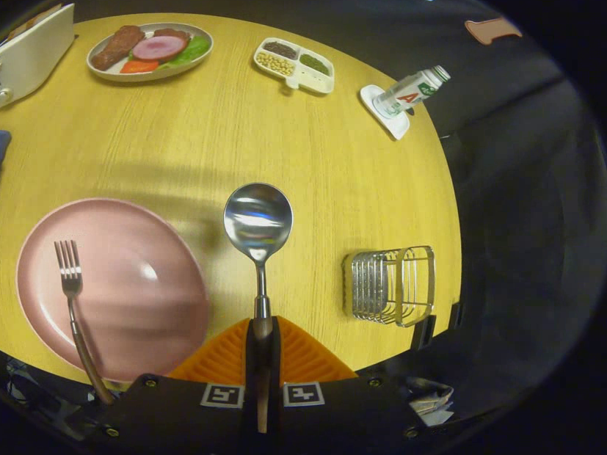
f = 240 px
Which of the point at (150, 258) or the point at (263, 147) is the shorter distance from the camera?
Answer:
point at (150, 258)
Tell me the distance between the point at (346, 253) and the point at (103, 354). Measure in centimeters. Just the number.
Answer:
33.8
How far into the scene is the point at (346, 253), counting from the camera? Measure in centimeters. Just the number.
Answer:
33.7
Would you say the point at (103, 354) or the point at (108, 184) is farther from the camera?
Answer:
point at (108, 184)
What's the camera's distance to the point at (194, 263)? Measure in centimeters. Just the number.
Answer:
19.8
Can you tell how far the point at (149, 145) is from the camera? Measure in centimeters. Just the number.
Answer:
22.5
